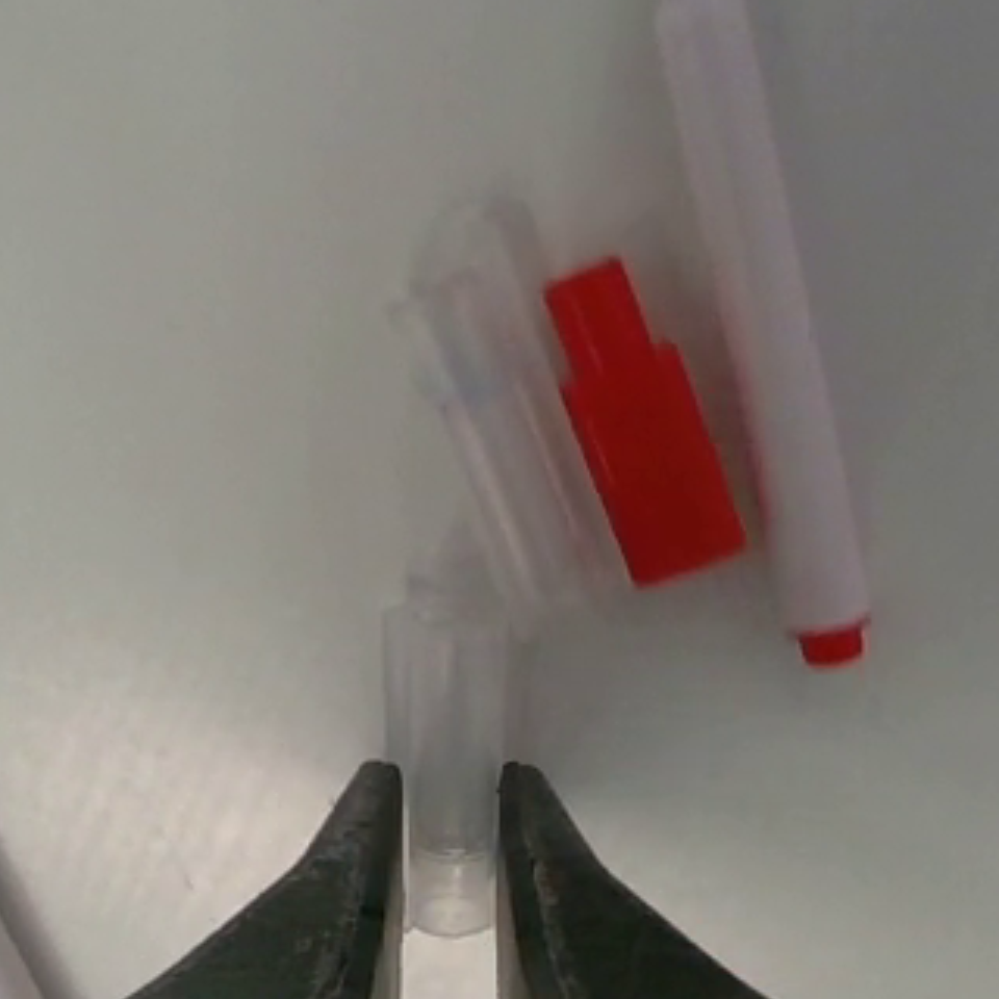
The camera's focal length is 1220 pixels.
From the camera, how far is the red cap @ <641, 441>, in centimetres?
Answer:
13.2 cm
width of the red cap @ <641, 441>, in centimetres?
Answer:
1.4 cm
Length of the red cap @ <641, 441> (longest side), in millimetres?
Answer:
35 mm
